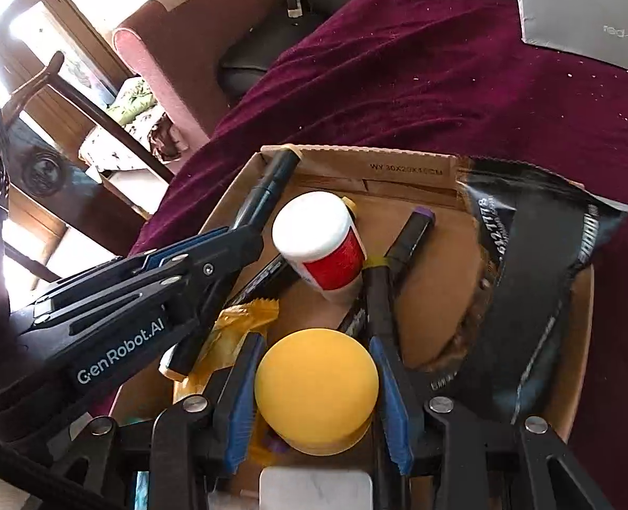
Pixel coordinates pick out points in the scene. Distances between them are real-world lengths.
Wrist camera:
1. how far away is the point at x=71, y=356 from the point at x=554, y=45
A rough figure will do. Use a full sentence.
As the crow flies, the point at x=554, y=45 to the point at x=71, y=356 is 397 millimeters.
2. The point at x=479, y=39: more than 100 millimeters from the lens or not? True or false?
true
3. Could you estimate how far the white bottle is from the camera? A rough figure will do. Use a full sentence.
The white bottle sits 128 millimeters from the camera.
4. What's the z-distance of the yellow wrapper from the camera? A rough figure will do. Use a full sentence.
From where the picture was taken, the yellow wrapper is about 152 millimeters away.
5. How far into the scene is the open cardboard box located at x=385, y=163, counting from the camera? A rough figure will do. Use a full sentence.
The open cardboard box located at x=385, y=163 sits 165 millimeters from the camera.
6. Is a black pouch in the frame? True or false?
true
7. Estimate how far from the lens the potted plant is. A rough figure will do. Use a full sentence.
I can't tell, because I don't see any potted plant.
